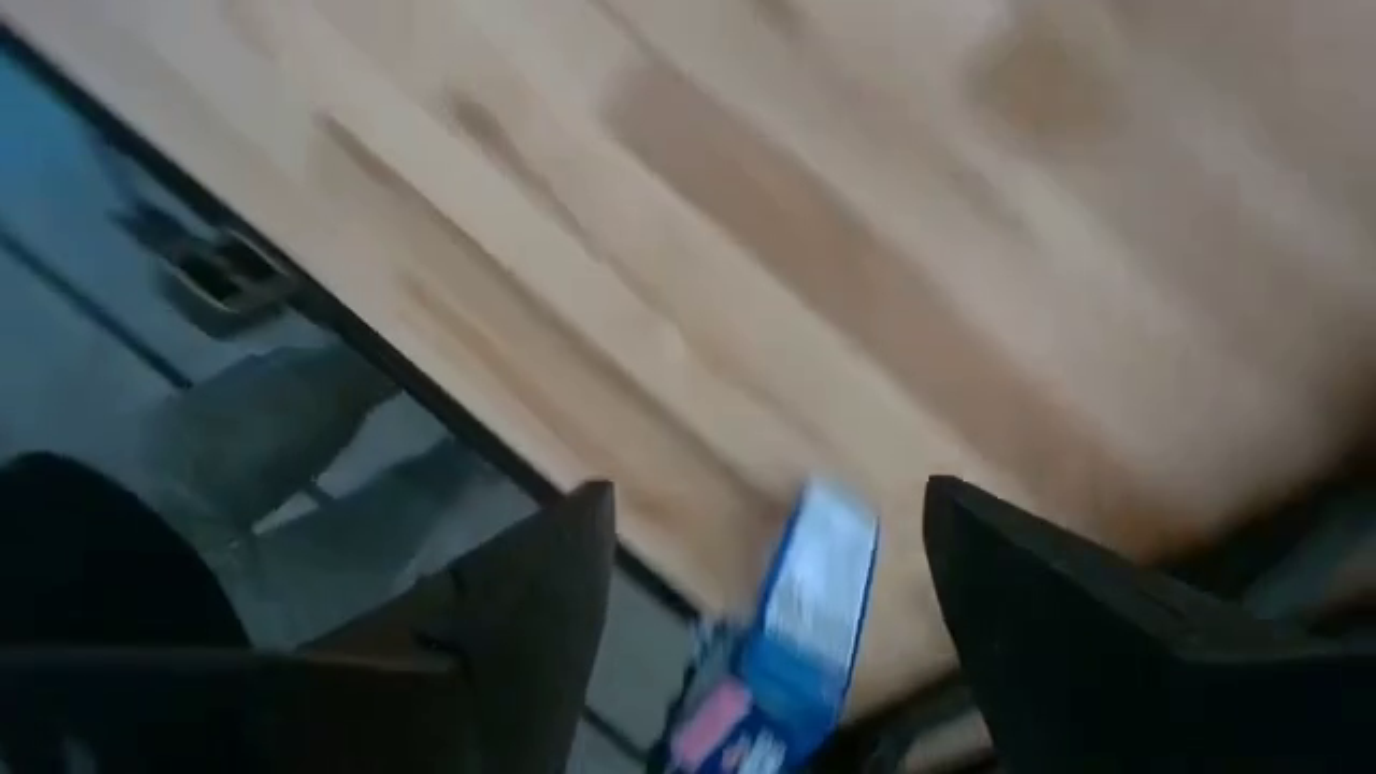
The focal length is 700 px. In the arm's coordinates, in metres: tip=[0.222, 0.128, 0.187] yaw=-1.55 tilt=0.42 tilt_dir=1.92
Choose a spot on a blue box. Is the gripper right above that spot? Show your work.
Blue box: pixel (807, 592)
Going straight down, the gripper lands at: (925, 215)
Offset right in the image ≈ -0.018 m
Offset up in the image ≈ -0.140 m
Image right, in the arm's axes = (cos(yaw), sin(yaw)) = (cos(-1.55), sin(-1.55)) = (0.021, -1.000)
Image up, in the arm's axes = (-sin(yaw), cos(yaw)) = (1.000, 0.021)
Move = offset right × image right + offset up × image up = -0.018 × (0.021, -1.000) + (-0.140) × (1.000, 0.021) = (-0.140, 0.015) m
Goal = tip + move = (0.222, 0.128) + (-0.140, 0.015) = (0.082, 0.143) m
Length of the move = √((-0.140)² + 0.015²) = 0.141 m
Lined up (within 0.02 m)? 0.141 ≥ 0.02, so no
